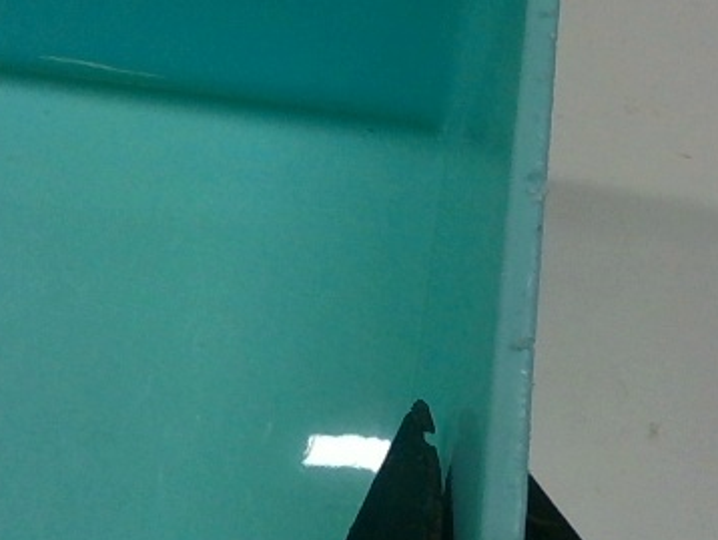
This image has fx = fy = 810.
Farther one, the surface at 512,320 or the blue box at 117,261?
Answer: The blue box at 117,261.
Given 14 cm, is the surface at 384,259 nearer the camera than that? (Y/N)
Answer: N
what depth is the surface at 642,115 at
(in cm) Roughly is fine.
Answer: It's roughly 24 cm from the lens.
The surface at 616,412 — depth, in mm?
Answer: Somewhere near 198 mm.
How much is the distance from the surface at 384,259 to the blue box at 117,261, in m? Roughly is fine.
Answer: Approximately 0.06 m.
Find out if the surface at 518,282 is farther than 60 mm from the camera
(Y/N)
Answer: Y
